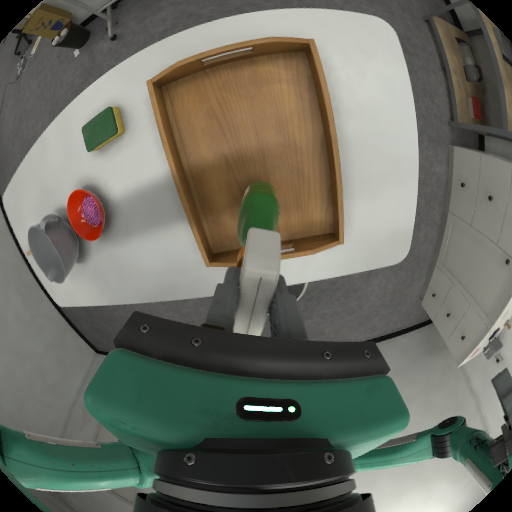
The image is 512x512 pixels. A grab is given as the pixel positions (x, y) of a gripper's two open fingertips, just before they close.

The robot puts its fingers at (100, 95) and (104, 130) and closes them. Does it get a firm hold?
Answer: No

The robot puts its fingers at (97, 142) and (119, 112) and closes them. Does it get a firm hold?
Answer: No

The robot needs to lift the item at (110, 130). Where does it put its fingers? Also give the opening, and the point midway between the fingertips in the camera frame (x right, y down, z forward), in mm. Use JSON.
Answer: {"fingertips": [[108, 147], [118, 105]], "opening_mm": 90, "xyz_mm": [-288, -261, 271]}

